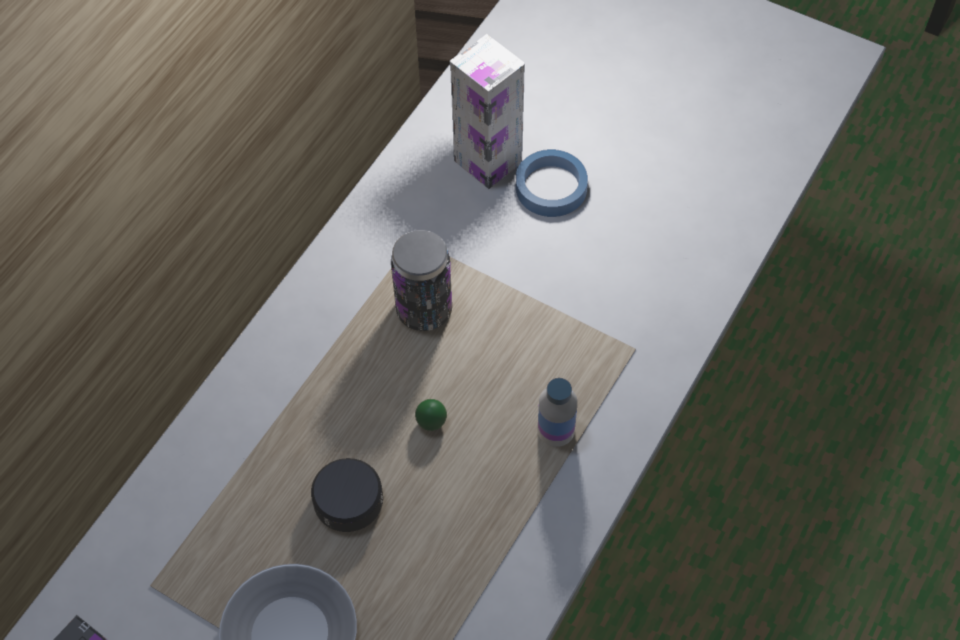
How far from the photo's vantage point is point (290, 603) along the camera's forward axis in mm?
1657

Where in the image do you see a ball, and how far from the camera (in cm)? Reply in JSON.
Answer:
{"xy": [431, 414], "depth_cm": 174.7}

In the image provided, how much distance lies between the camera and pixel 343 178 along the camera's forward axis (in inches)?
106.20

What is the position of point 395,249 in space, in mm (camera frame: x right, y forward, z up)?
(-105, 1760, 87)

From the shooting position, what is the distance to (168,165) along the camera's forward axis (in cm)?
210.9

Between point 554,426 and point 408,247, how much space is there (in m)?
0.285

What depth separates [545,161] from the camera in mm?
1986

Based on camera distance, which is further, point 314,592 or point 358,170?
point 358,170

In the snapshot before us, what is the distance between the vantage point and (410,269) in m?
1.745

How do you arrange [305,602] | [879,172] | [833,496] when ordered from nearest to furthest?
[305,602], [833,496], [879,172]

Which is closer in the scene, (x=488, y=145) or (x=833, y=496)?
(x=488, y=145)

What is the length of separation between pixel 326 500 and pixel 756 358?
1.358 m

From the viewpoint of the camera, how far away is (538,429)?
1.763m

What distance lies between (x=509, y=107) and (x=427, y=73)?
1.206 metres

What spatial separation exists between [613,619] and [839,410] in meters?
0.623

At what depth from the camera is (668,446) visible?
8.947 feet

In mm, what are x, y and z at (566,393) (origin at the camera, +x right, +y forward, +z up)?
(102, 1683, -87)

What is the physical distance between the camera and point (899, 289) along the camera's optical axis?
9.545 feet

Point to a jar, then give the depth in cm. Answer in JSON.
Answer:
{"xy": [421, 280], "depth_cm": 175.1}
